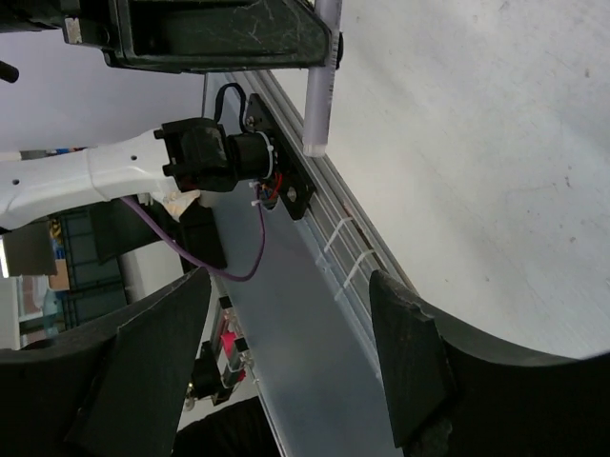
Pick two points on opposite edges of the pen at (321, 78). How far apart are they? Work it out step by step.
Actual span ≈ 1.1 cm
Opposite edges: (308, 77), (334, 79)
Apparent span = √((334 - 308)² + (79 - 77)²) = 26 px
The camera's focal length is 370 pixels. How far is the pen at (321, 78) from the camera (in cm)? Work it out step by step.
Distance = focal length · actual span / apparent span = 370 · 1.1 / 26 = 15.7 cm
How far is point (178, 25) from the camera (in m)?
0.154
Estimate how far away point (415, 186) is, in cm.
31.3
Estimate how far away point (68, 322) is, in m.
2.207
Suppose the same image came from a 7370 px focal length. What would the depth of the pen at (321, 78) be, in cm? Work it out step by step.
Distance = focal length · actual span / apparent span = 7370 · 1.1 / 26 = 311.8 cm
